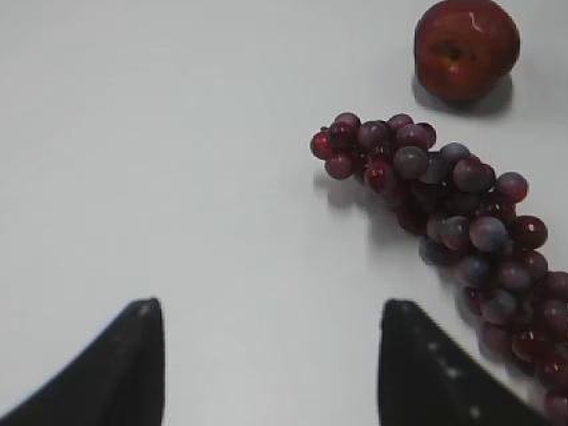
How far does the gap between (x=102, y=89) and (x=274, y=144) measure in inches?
5.82

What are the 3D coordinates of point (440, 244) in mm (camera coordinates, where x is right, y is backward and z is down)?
(95, -403, 19)

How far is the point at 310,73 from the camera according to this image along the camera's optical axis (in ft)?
1.676

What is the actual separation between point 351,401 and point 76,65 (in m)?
0.342

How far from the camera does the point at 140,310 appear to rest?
0.114m

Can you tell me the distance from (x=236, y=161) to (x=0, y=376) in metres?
0.199

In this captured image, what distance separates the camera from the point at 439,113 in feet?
1.583

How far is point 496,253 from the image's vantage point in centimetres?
37.7

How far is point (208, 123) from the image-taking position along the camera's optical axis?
48.0 cm

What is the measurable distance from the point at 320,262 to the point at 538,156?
0.570 feet

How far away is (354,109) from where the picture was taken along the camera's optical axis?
19.13 inches

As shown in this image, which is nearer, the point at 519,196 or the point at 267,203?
the point at 519,196

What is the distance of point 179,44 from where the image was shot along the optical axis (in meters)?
0.535

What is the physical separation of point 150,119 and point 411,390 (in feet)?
1.318

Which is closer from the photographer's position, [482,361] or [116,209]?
[482,361]

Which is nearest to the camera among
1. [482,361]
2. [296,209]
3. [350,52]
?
[482,361]

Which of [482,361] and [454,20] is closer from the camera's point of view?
[482,361]

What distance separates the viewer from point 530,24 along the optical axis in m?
0.543

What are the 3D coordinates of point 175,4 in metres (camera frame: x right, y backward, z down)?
(-0.096, -0.569, -0.185)

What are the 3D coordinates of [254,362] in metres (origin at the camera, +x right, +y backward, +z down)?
(-0.017, -0.370, 0.083)

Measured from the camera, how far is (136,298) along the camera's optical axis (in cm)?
39.3

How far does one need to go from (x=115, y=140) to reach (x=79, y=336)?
0.154m

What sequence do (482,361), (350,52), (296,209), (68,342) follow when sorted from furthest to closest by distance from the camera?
(350,52) → (296,209) → (68,342) → (482,361)
